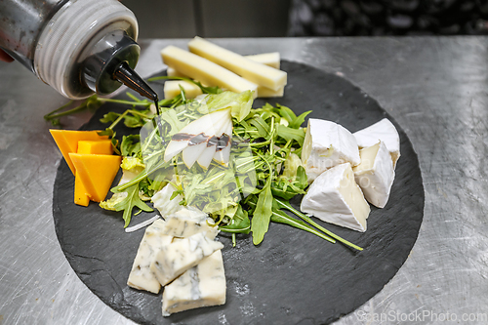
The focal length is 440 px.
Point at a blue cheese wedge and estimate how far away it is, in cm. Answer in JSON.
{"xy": [146, 258], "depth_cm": 31.0}
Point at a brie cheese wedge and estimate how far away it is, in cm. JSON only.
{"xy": [337, 199], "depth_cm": 32.5}
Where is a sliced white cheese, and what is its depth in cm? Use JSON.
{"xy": [239, 64], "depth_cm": 43.5}
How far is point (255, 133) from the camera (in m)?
0.369
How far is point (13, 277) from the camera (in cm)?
33.2
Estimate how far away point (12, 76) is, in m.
0.489
